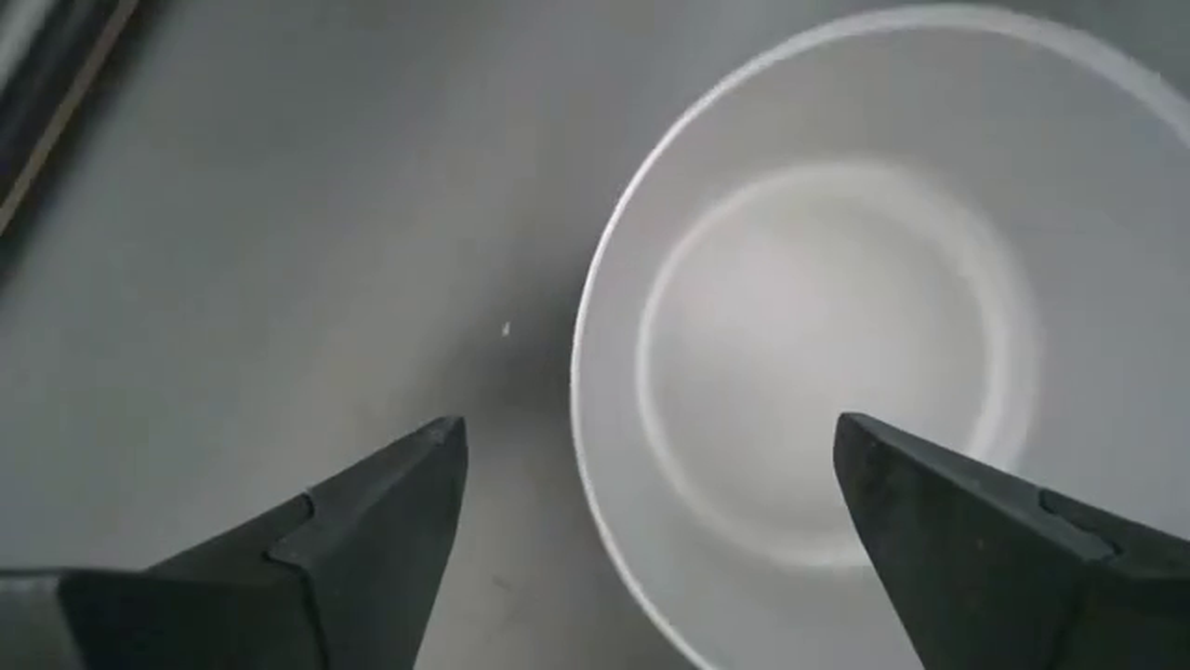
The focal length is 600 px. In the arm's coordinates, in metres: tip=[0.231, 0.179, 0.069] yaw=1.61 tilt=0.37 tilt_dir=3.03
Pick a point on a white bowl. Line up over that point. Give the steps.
White bowl: at (895, 248)
Spot straight below the gripper: (617, 406)
Gap right in the image ≈ 0.094 m
Gap up in the image ≈ 0.051 m
Image right, in the arm's axes = (cos(yaw), sin(yaw)) = (cos(1.61), sin(1.61)) = (-0.039, 0.999)
Image up, in the arm's axes = (-sin(yaw), cos(yaw)) = (-0.999, -0.039)
Move = gap right · image right + gap up · image up = 0.094 · (-0.039, 0.999) + 0.051 · (-0.999, -0.039) = (-0.055, 0.092) m
Goal = tip + move = (0.231, 0.179) + (-0.055, 0.092) = (0.176, 0.271) m
Length of the move = √((-0.055)² + 0.092²) = 0.107 m
Lined up to begin with (within 0.02 m)? 0.107 ≥ 0.02, so no
